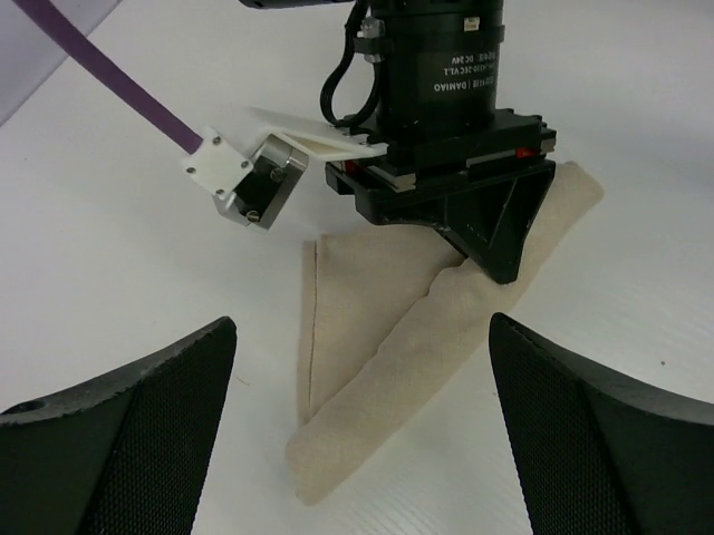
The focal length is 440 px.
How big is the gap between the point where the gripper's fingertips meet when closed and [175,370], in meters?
0.064

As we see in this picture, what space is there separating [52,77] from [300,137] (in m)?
0.437

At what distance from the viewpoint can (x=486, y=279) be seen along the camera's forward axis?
264 mm

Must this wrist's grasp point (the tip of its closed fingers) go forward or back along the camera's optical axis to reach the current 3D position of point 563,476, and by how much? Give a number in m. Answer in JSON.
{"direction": "back", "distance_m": 0.055}

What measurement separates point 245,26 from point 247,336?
304 millimetres

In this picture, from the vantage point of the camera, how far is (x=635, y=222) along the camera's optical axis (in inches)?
11.03

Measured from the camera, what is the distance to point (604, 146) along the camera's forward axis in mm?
302

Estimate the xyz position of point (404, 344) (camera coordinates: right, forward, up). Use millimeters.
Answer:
(25, 263, -45)

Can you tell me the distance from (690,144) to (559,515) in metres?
0.295

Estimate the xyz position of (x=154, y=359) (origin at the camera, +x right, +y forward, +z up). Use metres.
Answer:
(-0.050, 0.105, -0.022)

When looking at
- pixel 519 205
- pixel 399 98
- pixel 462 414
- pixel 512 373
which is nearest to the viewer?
pixel 512 373

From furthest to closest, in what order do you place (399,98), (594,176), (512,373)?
(594,176) > (399,98) > (512,373)

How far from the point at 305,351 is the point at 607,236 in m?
0.213

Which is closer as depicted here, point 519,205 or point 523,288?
point 519,205

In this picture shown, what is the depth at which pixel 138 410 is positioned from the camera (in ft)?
0.279

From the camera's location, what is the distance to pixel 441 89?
0.594 feet

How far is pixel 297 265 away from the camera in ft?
1.053

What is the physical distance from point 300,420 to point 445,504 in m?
0.101

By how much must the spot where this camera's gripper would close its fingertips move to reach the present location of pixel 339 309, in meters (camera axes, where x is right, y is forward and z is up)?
(-0.015, 0.153, -0.009)

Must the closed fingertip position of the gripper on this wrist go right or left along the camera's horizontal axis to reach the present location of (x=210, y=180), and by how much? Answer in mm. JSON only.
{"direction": "left", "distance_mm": 56}

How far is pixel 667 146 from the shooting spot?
0.292 metres

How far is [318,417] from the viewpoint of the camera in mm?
268

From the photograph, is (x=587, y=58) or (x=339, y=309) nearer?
(x=339, y=309)

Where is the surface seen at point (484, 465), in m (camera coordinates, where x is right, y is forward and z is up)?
(0.071, 0.252, -0.114)

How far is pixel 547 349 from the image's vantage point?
115mm

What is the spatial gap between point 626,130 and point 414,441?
256 mm

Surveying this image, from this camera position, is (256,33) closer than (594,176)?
No
